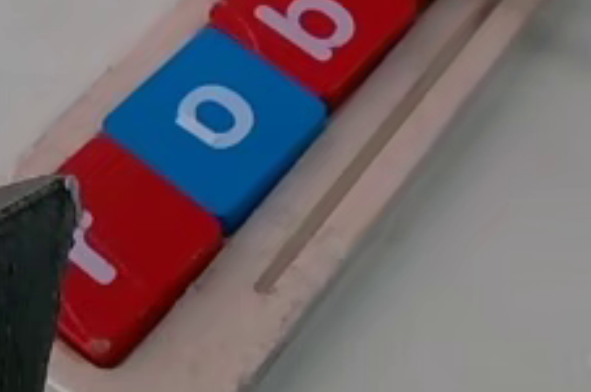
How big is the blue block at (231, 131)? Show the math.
True size ≈ 3.3 cm
Edge pixels: (156, 72), (284, 173)
Size in the image = √((284 − 156)² + (173 − 72)²) = 163 px
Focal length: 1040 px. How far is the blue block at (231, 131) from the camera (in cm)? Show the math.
Distance = focal length × true size ÷ size in the image = 1040 × 3.3 ÷ 163 = 21.1 cm
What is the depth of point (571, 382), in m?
0.180
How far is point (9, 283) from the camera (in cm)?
8.5
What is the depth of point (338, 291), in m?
0.188
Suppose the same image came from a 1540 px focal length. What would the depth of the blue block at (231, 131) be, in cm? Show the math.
Distance = focal length × true size ÷ size in the image = 1540 × 3.3 ÷ 163 = 31.2 cm
